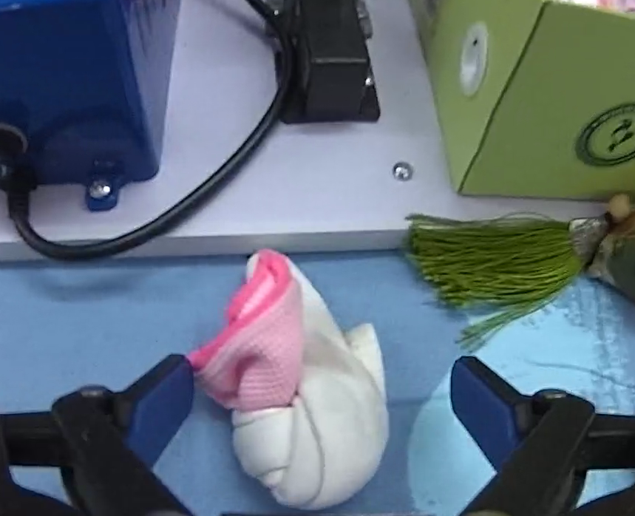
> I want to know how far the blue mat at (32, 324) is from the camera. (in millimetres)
~169 millimetres.
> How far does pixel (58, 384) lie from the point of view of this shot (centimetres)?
~16.1 centimetres.
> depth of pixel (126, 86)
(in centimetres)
~14.4 centimetres.
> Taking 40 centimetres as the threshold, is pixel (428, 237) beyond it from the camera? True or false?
False.
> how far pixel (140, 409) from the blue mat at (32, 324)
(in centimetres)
~8.9 centimetres.
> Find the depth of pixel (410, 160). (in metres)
~0.196 metres.
